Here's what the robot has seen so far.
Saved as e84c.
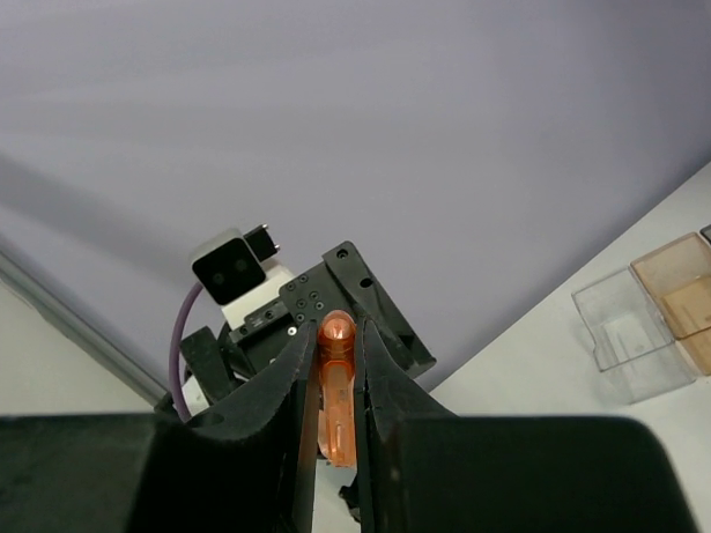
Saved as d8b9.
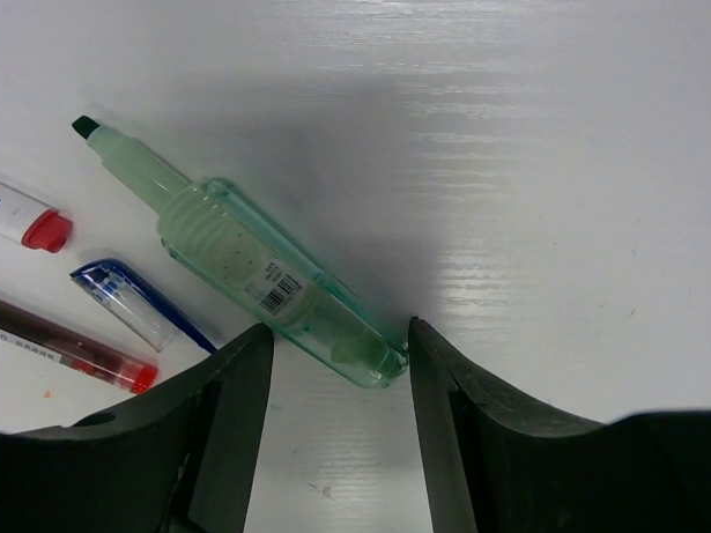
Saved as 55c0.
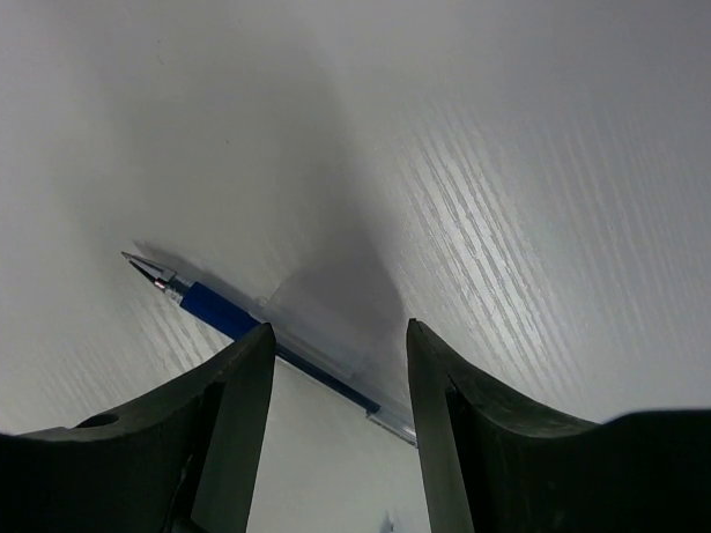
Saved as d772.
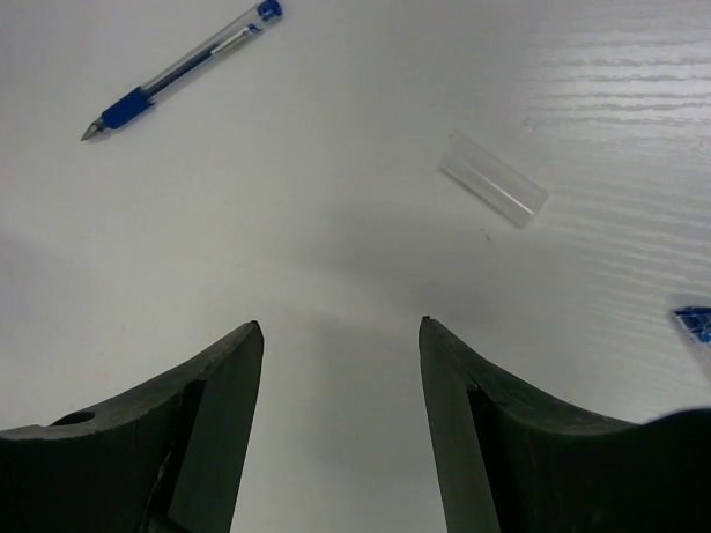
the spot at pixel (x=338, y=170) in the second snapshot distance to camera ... 133 millimetres.
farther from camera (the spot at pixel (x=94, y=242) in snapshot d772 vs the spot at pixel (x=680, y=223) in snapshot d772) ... The spot at pixel (x=94, y=242) in snapshot d772.
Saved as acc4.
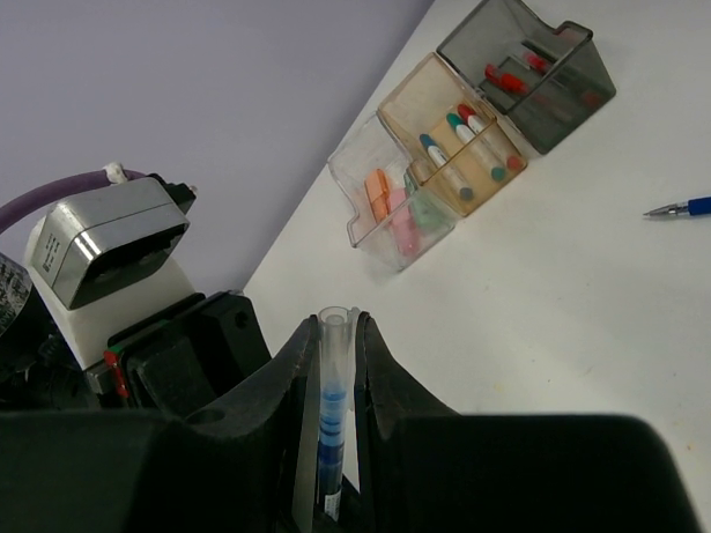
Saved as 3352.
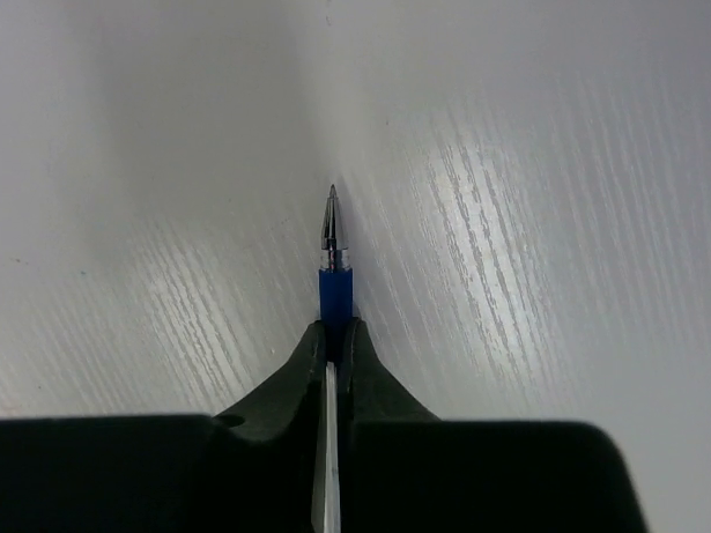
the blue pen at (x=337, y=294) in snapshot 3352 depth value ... 139 millimetres.
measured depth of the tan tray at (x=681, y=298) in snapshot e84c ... 564 millimetres.
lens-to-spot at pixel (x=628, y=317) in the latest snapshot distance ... 148 millimetres.
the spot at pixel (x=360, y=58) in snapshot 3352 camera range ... 130 millimetres.
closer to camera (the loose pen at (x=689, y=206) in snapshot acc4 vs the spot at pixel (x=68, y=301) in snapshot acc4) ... The spot at pixel (x=68, y=301) in snapshot acc4.
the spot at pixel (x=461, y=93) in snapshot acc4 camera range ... 477 millimetres.
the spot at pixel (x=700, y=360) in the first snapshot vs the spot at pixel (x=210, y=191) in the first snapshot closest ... The spot at pixel (x=700, y=360) in the first snapshot.
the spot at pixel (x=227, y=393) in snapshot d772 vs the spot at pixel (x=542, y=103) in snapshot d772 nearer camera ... The spot at pixel (x=227, y=393) in snapshot d772.
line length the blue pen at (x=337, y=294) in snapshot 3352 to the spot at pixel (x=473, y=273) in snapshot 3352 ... 44 millimetres.
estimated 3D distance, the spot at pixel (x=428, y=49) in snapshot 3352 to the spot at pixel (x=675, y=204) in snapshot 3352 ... 89 millimetres.
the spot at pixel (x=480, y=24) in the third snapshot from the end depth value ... 166 millimetres.
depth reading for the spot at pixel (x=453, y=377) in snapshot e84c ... 766 millimetres.
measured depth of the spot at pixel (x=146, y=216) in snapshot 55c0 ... 157 millimetres.
